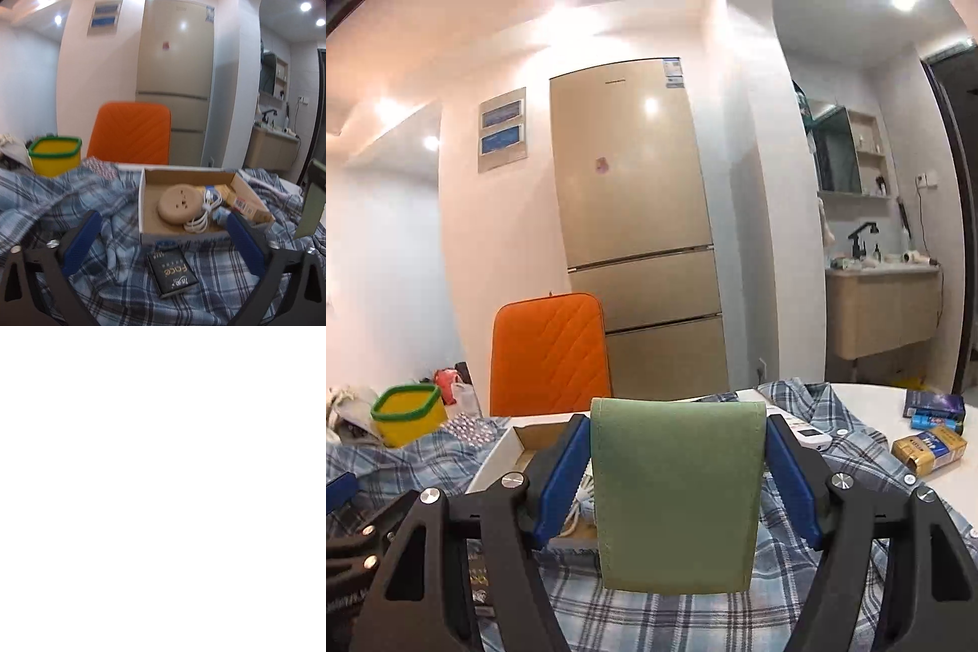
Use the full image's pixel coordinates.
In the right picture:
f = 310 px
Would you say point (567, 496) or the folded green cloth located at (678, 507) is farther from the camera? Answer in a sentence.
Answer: Of point (567, 496) and the folded green cloth located at (678, 507), the camera is farther from the folded green cloth located at (678, 507).
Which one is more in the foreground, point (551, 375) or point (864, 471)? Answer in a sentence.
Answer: Comparing point (551, 375) with point (864, 471), the nearer to the camera is point (864, 471).
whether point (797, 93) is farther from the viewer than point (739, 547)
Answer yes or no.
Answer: Yes
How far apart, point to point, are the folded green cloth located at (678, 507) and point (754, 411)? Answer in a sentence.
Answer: The estimated distance from point (754, 411) to the folded green cloth located at (678, 507) is 49 millimetres.
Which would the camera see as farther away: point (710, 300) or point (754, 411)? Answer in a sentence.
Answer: Between point (710, 300) and point (754, 411), the one lying at greater depth is point (710, 300).
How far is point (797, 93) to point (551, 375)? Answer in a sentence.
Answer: The real-world distance between point (797, 93) and point (551, 375) is approximately 1527 millimetres.
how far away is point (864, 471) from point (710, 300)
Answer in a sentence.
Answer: As the crow flies, point (710, 300) to point (864, 471) is 917 millimetres.
